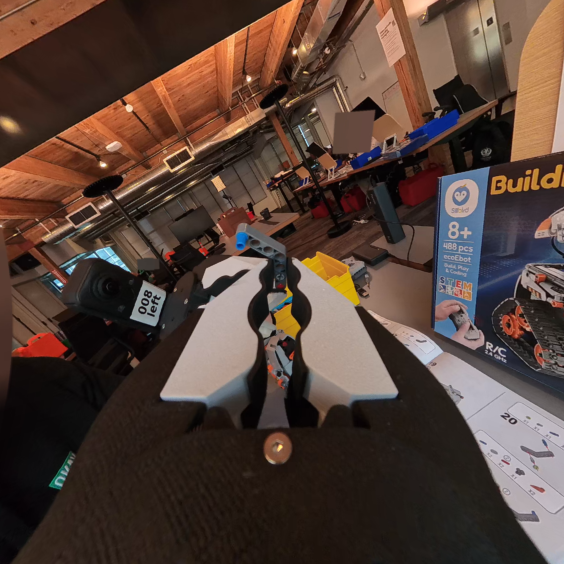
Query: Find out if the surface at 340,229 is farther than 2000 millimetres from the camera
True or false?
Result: True
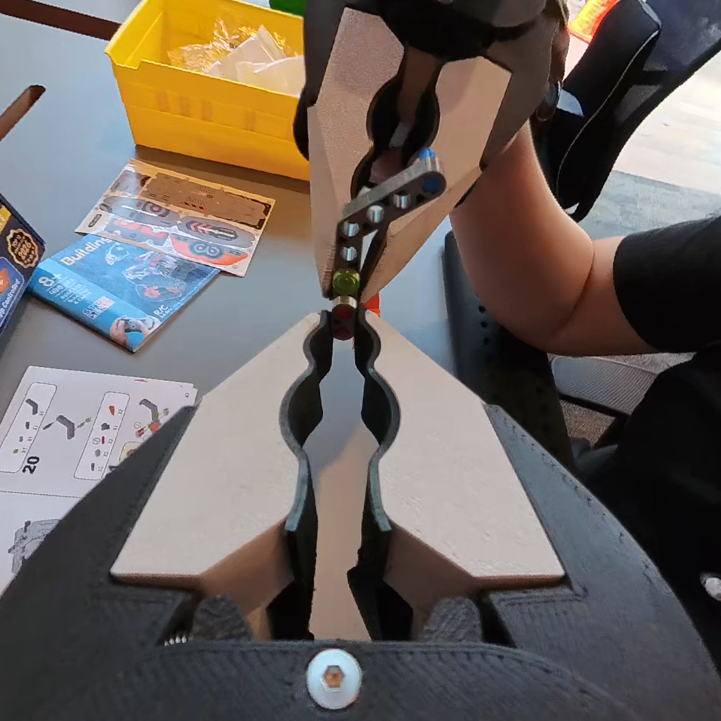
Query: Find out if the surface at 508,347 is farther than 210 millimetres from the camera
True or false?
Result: True
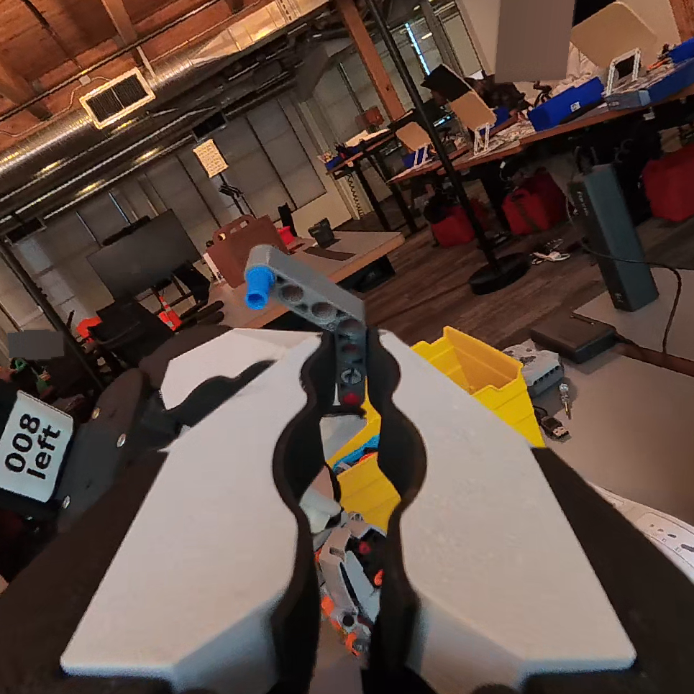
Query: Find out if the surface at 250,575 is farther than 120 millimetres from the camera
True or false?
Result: False
